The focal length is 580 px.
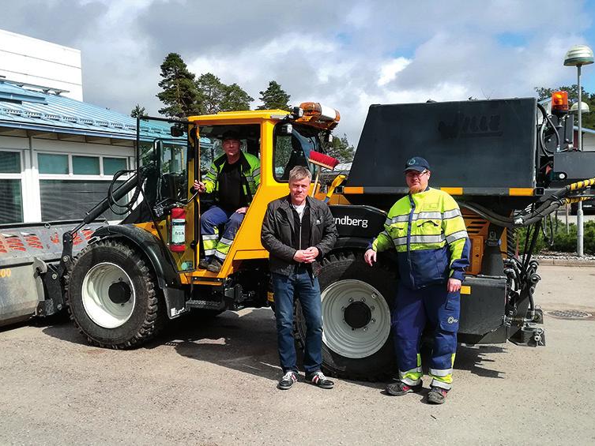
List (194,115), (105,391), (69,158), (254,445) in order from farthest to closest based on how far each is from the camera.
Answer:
(69,158) > (194,115) > (105,391) > (254,445)

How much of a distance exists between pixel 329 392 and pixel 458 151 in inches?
89.6

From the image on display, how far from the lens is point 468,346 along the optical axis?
6.13 m

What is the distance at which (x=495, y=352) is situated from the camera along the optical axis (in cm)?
589

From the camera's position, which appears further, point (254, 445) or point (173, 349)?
point (173, 349)

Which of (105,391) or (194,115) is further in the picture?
(194,115)

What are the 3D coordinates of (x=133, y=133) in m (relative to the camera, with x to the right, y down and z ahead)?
(-3.57, -1.95, 12.37)

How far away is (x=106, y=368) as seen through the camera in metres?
5.31

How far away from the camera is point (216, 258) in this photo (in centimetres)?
548

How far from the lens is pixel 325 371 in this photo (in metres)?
5.08

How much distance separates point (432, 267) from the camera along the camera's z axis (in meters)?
4.50

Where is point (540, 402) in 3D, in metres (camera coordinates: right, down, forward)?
(1.88, 1.39, 4.53)

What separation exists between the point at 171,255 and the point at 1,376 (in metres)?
1.87

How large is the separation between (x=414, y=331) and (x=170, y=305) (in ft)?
7.89

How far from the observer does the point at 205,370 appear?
5289 mm

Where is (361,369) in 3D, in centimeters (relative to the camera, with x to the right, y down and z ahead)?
(55, 125, 497)

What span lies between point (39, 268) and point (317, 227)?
365cm

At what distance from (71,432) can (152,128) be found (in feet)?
12.1

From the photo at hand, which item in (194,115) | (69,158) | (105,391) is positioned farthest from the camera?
(69,158)

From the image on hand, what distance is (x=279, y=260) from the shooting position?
4.81m

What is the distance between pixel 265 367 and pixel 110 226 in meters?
2.19

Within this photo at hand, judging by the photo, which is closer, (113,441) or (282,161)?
(113,441)

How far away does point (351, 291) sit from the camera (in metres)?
5.17
